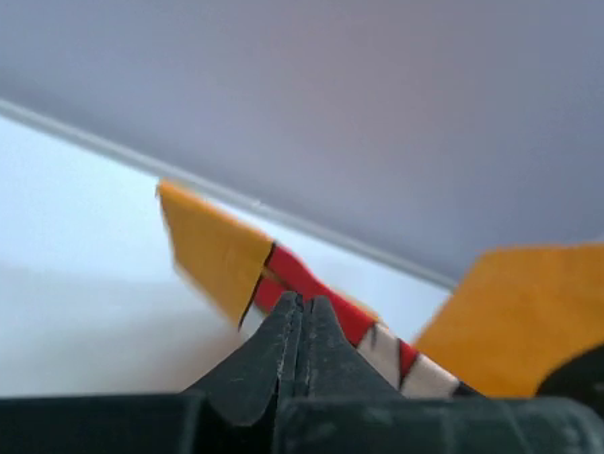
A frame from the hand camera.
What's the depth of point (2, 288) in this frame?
~49.2 centimeters.
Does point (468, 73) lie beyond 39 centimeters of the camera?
Yes.
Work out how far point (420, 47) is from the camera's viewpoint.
~61.3 centimeters.
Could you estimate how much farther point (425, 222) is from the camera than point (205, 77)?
~21.6 centimeters.
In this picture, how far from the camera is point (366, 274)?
~85.3 centimeters.
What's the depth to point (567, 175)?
~78.4 centimeters.
